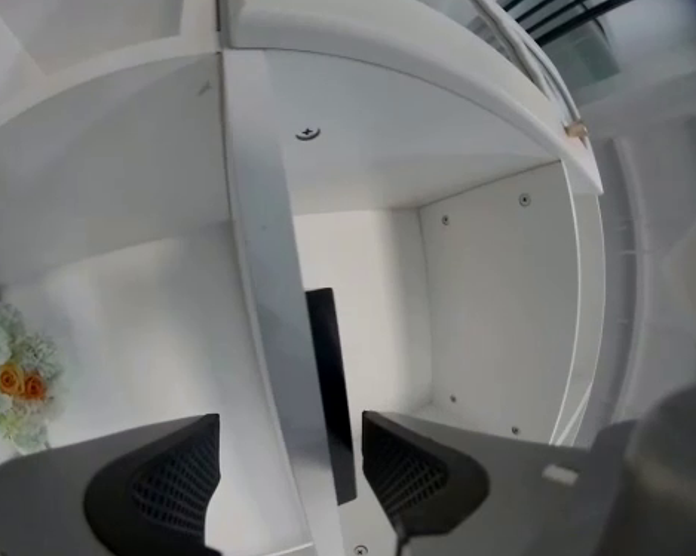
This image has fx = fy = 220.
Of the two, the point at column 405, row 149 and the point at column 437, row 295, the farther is the point at column 437, row 295.
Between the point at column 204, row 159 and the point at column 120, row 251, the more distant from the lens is the point at column 120, row 251.
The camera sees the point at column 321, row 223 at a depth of 33.0 cm.
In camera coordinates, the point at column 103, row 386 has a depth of 17.4 cm.
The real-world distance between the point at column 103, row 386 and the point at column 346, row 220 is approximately 44.6 cm.
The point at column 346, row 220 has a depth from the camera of 34.9 cm.
